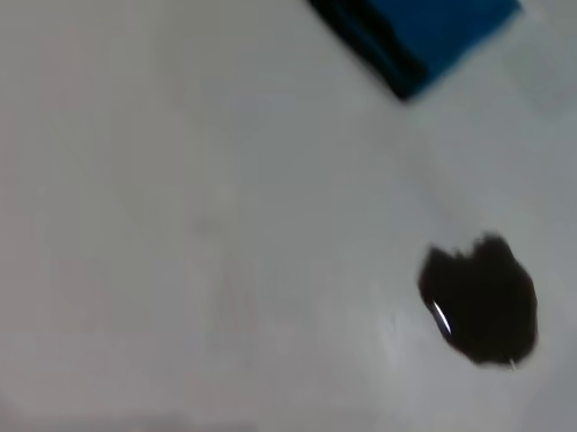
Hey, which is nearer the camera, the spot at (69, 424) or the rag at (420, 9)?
spot at (69, 424)
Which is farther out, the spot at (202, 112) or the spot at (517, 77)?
spot at (517, 77)
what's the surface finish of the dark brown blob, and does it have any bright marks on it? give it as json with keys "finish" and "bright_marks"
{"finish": "glossy", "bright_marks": true}
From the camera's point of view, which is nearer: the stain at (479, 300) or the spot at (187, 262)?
spot at (187, 262)
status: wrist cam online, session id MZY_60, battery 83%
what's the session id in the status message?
it's MZY_60
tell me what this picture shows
a blurry view of a pale grey surface with a dark, glossy brown puddle-like blob on the right and part of a blue and black item at the top.
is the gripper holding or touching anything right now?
no, nothing is being held or touched by a gripper in view.
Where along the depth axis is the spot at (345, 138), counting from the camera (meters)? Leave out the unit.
0.384
